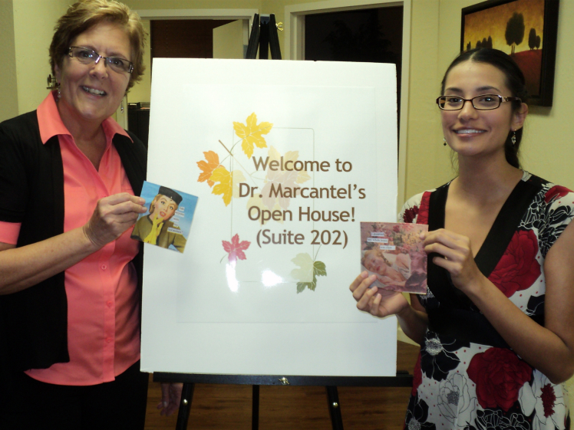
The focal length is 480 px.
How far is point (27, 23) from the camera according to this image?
9.07 feet

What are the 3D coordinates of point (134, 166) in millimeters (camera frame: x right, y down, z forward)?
(-426, -135, 1339)

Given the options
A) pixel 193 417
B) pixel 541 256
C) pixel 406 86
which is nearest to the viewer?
pixel 541 256

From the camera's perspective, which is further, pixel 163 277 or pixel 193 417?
pixel 193 417

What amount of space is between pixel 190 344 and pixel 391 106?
2.60ft

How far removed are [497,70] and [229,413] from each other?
90.1 inches

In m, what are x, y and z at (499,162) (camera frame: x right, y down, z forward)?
(0.52, -0.13, 1.18)

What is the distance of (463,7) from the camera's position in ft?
9.82

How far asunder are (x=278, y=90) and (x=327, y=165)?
0.76 feet

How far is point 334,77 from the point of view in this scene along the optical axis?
1.24 metres

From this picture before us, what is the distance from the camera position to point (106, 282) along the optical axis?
47.7 inches

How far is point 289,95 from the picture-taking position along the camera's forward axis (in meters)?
1.23

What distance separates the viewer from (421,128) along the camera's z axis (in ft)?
11.2

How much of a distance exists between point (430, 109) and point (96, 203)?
8.90ft

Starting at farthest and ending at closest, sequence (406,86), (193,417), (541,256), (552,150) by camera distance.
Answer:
(406,86) > (193,417) > (552,150) > (541,256)

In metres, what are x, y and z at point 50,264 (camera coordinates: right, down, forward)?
(-0.53, 0.11, 1.07)

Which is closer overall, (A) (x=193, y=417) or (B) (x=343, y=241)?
(B) (x=343, y=241)

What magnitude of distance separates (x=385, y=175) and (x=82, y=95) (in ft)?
2.57

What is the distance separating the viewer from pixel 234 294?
1.21m

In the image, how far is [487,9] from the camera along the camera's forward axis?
2.64 metres

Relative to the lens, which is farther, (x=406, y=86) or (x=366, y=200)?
(x=406, y=86)

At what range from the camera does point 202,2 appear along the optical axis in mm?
4067

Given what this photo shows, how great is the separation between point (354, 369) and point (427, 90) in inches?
103
